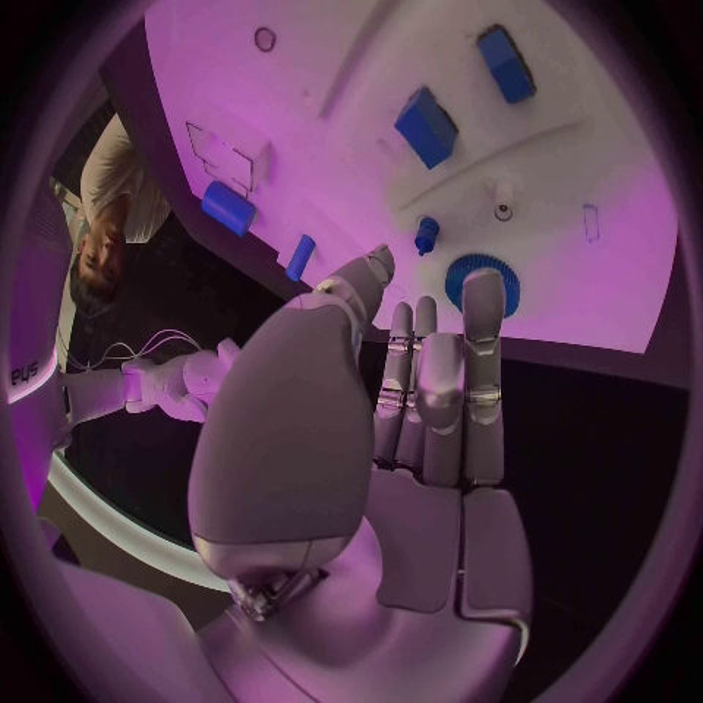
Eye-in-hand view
Next: the spot at (x=347, y=186) or the spot at (x=327, y=268), which is closer to the camera?

The spot at (x=347, y=186)

Compute the depth of the blue gear at pixel (x=457, y=284) in camera coordinates.

13.4cm

Please tell me the depth of the spot at (x=299, y=148) as seen from the camera.

10.2cm

Measure the blue gear at pixel (x=457, y=284) to the spot at (x=362, y=131), straight line.

10.6cm

nearer the camera? the spot at (x=232, y=210) or the spot at (x=362, y=131)

The spot at (x=362, y=131)

how far the spot at (x=309, y=233) from the spot at (x=299, y=148)

7.4cm

